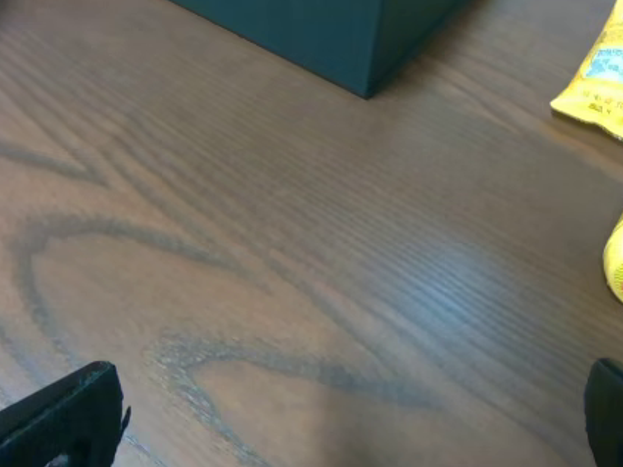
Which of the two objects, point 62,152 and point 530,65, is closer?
point 62,152

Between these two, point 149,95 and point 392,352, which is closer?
point 392,352

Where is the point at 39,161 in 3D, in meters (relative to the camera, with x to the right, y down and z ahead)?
(-0.142, -0.038, 0.259)

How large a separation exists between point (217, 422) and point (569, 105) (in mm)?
273

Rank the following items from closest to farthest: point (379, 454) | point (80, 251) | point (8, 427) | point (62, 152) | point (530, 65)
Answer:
point (8, 427), point (379, 454), point (80, 251), point (62, 152), point (530, 65)

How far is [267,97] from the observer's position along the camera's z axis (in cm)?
29.6

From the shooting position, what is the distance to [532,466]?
188mm

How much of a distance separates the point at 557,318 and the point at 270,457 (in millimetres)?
147

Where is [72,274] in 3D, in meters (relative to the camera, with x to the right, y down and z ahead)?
(-0.108, 0.019, 0.225)

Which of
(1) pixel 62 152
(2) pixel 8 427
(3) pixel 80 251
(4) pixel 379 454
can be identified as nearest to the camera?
(2) pixel 8 427

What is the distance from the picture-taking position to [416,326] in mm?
219

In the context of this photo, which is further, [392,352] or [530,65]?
[530,65]

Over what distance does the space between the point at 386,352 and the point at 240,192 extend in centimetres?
11.1

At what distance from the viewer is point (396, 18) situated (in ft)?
0.890

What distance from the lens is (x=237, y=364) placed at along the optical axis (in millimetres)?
205

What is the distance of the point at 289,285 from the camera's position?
0.745 ft

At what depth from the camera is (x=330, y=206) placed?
25.3 centimetres

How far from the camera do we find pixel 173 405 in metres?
0.196

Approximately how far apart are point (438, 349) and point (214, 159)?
0.153 meters

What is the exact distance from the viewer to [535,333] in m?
0.219

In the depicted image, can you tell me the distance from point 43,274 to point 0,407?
0.189 ft

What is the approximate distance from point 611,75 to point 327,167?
0.193 m

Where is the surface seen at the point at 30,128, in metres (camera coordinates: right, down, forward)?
(-0.154, -0.058, 0.271)
